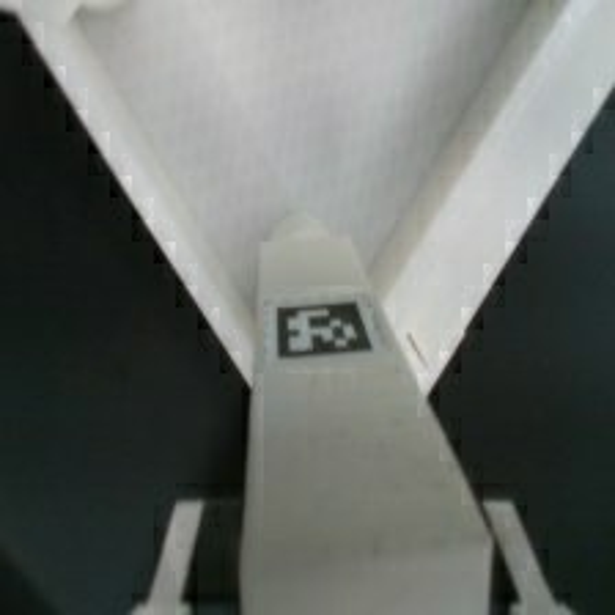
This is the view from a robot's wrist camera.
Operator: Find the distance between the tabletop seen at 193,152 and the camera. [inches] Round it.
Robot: That's 7 inches.
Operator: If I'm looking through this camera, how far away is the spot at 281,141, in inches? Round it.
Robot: 7 inches, roughly.
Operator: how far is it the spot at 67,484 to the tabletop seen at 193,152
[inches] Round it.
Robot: Looks like 4 inches.
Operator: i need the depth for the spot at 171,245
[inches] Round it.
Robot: About 6 inches.
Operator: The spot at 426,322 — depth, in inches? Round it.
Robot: Estimated at 6 inches.
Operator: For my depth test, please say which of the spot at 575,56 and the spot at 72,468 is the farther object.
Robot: The spot at 72,468 lies farther out.
